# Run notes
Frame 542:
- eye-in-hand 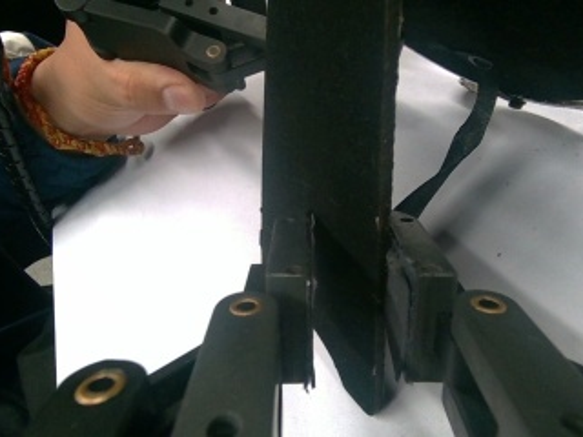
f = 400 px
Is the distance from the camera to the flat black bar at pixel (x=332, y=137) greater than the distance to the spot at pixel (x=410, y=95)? no
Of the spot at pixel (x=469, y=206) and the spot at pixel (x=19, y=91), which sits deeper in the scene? the spot at pixel (x=19, y=91)
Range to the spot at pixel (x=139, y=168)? 276 mm
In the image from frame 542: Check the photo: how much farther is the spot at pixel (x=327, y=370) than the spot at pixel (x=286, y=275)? 60 mm
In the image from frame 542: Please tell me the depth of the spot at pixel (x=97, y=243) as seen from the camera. 248 mm
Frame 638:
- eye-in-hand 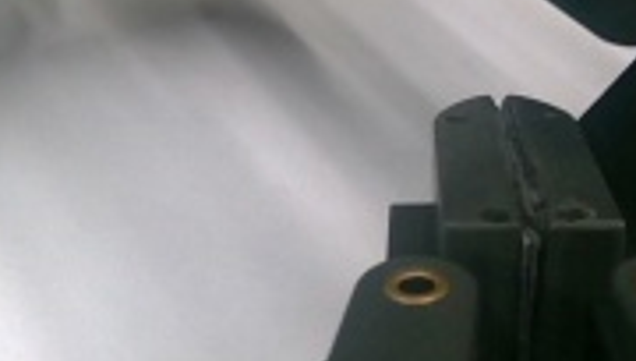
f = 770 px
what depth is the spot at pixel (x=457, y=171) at 85 mm
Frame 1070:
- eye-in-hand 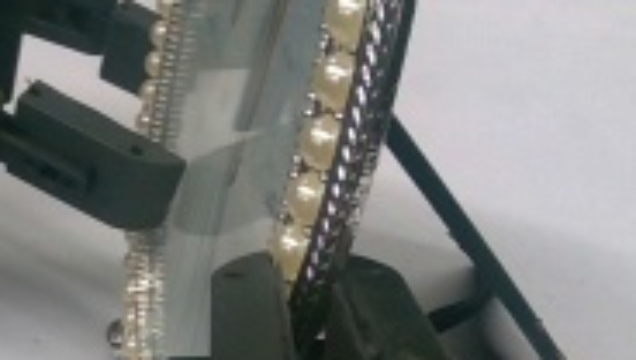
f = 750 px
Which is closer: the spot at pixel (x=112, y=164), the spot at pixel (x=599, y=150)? the spot at pixel (x=112, y=164)
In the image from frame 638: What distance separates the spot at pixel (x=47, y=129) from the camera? 231 mm
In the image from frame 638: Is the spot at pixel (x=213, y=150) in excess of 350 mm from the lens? no
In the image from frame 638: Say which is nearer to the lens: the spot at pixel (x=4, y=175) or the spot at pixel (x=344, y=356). the spot at pixel (x=344, y=356)
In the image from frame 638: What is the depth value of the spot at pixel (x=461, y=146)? 91 mm
